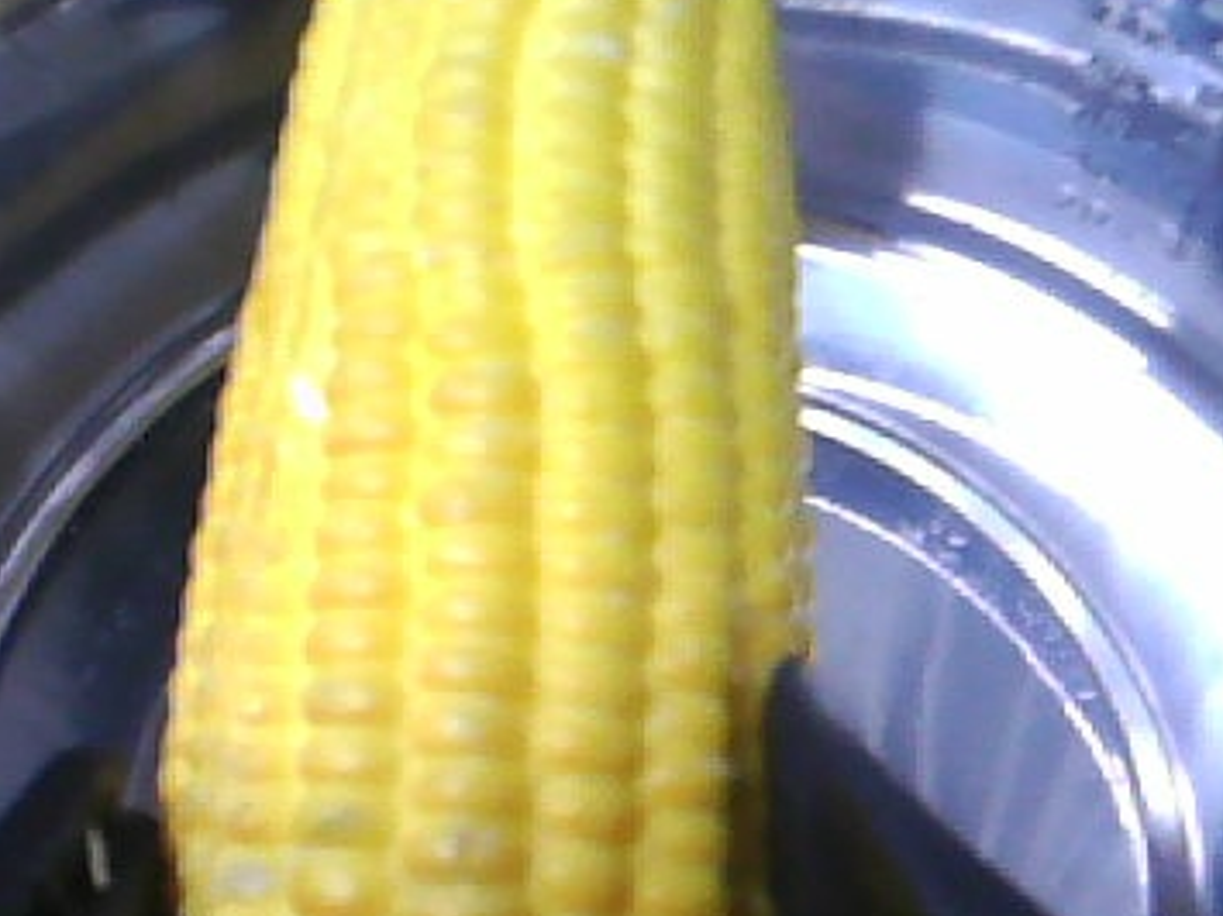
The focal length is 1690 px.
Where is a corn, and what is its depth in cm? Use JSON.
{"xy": [487, 631], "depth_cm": 9.6}
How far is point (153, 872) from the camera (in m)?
0.095
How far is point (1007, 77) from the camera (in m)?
0.197
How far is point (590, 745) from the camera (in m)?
0.094
